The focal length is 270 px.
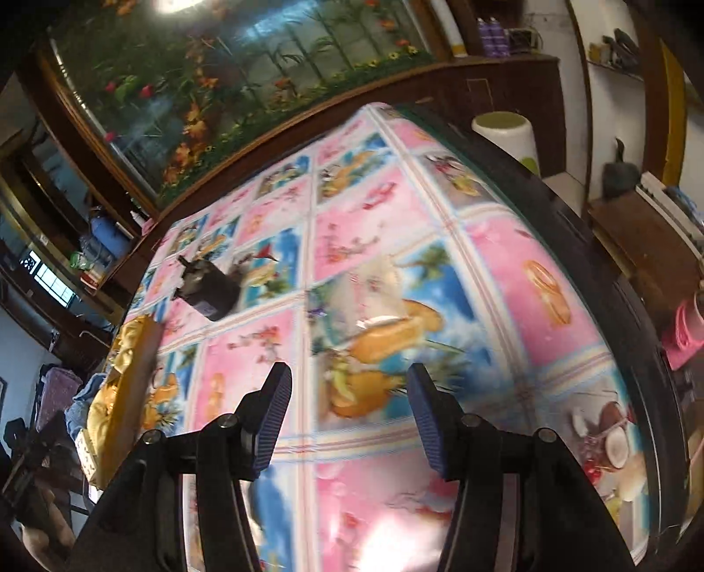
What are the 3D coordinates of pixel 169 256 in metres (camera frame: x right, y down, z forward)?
(-0.446, -0.105, 0.566)

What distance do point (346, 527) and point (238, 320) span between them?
0.236 meters

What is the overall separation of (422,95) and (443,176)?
1.133 meters

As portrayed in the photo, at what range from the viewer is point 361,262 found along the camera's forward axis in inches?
9.91

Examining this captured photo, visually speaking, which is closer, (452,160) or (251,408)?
(251,408)

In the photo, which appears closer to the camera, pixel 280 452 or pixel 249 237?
pixel 280 452

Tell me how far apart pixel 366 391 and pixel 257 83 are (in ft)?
4.610

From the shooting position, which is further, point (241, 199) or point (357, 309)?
point (241, 199)

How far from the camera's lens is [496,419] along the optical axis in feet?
0.409

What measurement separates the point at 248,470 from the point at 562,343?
0.550 feet

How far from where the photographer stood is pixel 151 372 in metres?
0.322

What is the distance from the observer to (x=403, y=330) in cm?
19.0

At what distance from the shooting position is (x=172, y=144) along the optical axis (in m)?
1.047

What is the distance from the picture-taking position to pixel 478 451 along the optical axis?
61 mm

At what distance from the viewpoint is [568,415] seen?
3.95 inches

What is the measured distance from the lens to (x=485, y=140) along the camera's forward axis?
0.292 metres

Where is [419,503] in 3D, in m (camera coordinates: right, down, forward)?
(0.040, 0.117, 0.119)
